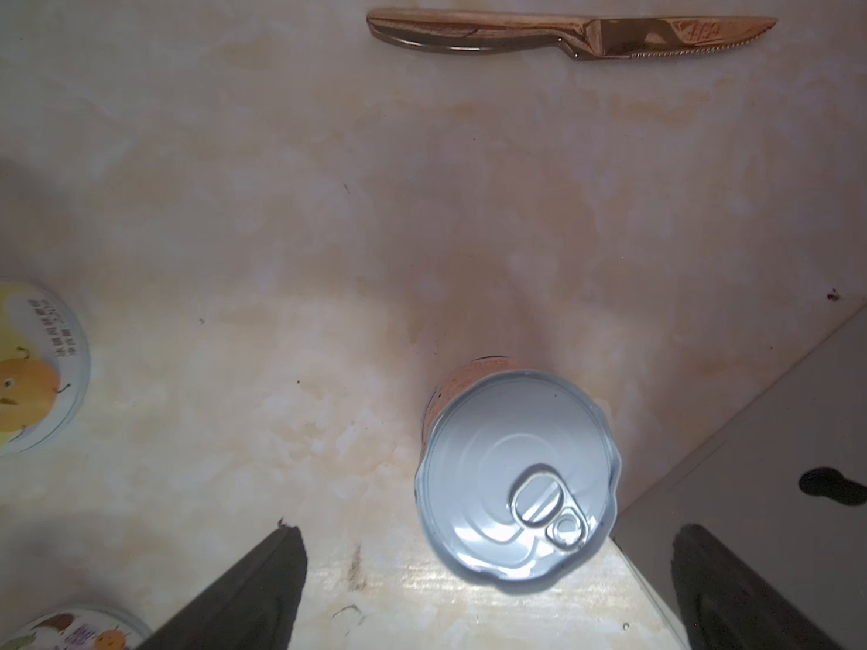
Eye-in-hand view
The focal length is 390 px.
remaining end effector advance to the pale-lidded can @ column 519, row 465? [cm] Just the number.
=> 4.3
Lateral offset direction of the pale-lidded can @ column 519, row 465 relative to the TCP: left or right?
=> right
